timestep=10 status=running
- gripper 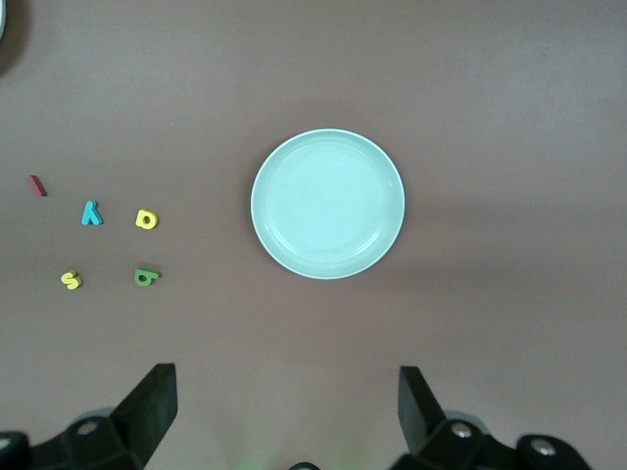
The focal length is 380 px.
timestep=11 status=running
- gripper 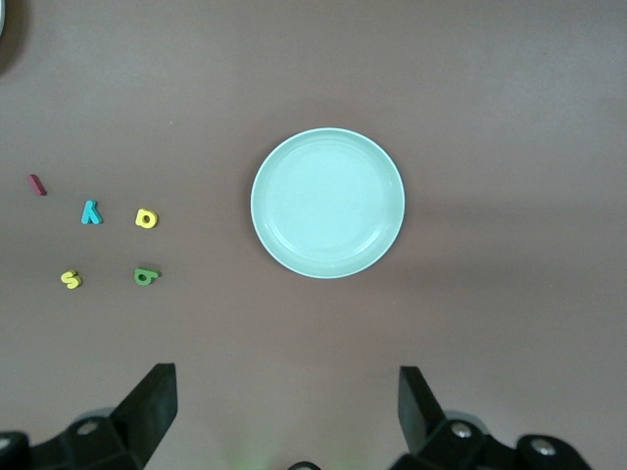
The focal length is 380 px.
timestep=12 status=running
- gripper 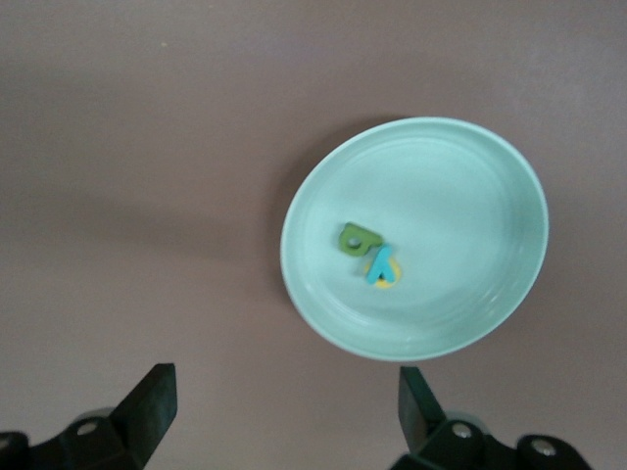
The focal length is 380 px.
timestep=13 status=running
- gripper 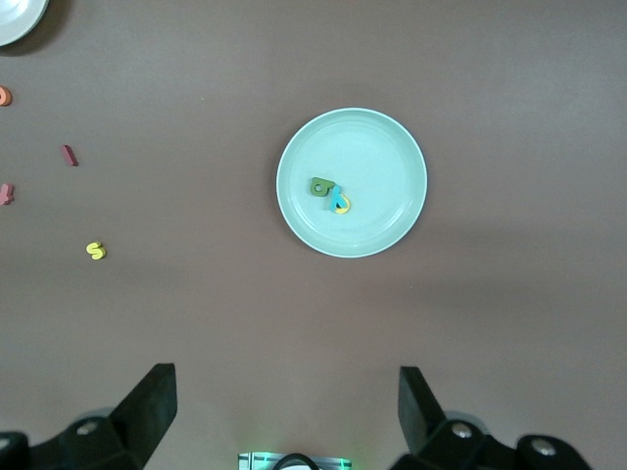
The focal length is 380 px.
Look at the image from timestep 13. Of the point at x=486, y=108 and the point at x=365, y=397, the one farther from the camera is the point at x=365, y=397.
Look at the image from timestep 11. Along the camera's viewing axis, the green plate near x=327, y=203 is 51.0 centimetres out.
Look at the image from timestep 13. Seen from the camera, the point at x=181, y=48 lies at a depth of 48.0 centimetres.
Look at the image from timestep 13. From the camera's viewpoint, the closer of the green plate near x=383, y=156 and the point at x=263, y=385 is the green plate near x=383, y=156.
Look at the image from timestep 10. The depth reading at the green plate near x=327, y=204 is 51.1 centimetres.
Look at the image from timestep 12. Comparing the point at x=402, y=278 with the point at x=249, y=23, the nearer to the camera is the point at x=249, y=23.
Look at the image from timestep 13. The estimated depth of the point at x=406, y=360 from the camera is 60.3 centimetres.
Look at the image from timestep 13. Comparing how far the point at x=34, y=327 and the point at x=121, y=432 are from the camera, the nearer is the point at x=121, y=432.
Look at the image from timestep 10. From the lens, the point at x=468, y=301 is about 56.1 centimetres away.
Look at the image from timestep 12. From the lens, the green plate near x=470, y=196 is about 28.8 centimetres away.
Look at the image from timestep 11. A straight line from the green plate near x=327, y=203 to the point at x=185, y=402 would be 40.1 centimetres long.
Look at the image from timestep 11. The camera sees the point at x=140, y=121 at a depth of 48.0 centimetres.
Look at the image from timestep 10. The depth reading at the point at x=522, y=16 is 45.2 centimetres.
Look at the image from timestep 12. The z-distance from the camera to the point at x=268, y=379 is 36.4 centimetres.
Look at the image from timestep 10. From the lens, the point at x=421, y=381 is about 13.2 centimetres away.
